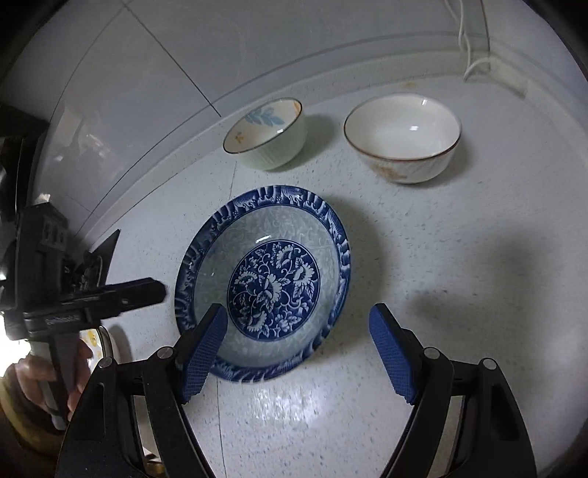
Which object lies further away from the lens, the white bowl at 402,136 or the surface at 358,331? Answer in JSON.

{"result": "white bowl at 402,136"}

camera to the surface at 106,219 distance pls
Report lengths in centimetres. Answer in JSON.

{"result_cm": 60.8}

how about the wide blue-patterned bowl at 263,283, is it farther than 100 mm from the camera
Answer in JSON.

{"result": true}

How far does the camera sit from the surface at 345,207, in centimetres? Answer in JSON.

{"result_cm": 23.0}

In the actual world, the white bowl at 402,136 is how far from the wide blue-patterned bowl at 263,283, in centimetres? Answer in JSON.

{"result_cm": 24.3}

